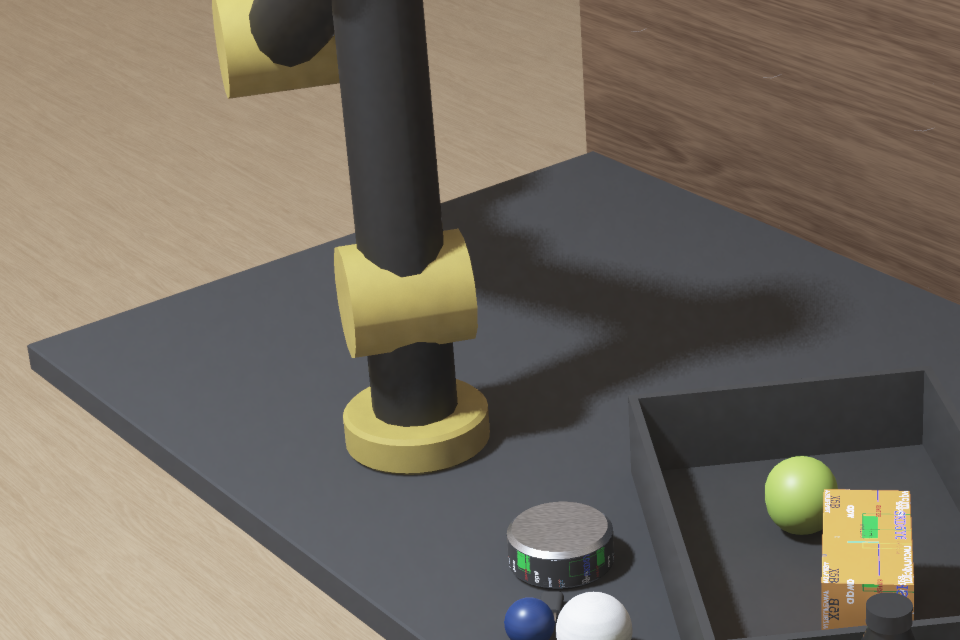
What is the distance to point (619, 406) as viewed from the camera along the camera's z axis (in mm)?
2031

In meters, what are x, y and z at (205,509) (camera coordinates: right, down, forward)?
(-0.403, 0.278, 3.281)

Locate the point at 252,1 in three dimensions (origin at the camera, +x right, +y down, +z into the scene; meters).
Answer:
(-0.206, -0.289, 2.028)

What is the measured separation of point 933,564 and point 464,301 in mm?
447

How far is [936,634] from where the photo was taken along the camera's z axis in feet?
5.12

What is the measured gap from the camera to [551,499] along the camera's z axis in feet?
6.20

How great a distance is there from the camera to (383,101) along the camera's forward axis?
1823mm

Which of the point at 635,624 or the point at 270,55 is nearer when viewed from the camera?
the point at 635,624

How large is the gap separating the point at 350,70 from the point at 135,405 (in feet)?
1.47

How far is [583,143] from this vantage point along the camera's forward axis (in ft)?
14.73

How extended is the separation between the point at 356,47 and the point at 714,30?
2.115 feet

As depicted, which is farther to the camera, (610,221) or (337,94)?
(337,94)

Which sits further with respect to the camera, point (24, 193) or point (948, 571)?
point (24, 193)

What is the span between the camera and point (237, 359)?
216.8cm

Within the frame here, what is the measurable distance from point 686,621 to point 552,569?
0.14 meters

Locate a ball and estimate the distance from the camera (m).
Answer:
[529, 620], 1.672 m

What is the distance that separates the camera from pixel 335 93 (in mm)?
4851

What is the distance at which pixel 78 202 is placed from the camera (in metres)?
4.38
